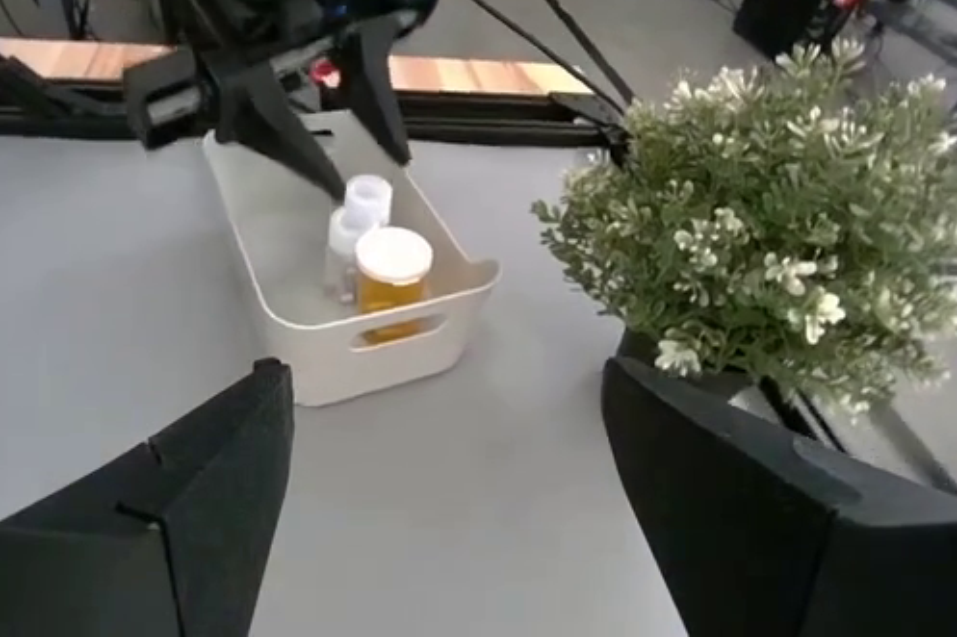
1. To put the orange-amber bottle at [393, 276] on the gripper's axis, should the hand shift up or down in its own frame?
down
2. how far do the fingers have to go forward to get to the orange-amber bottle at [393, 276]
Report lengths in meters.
0.242 m
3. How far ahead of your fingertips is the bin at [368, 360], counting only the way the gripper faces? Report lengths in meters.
0.210 m
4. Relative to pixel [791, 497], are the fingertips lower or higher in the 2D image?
higher
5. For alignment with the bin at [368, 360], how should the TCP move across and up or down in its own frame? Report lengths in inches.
left: 1.2 in and down: 4.1 in
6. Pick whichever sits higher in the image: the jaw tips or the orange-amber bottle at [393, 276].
the orange-amber bottle at [393, 276]
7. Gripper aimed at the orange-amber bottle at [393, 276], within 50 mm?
no
